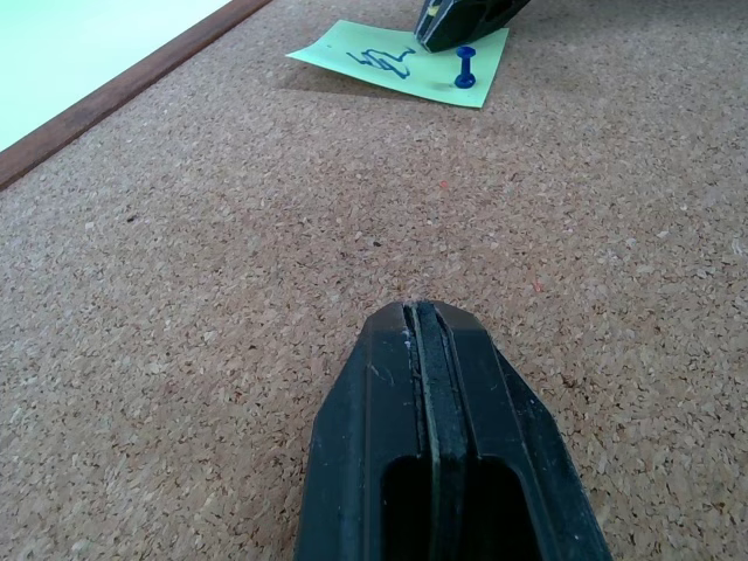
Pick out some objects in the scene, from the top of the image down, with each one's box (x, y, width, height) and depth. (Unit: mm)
1. green sticky note: [288, 20, 220, 88], 185 mm
2. blue push pin: [455, 46, 21, 43], 168 mm

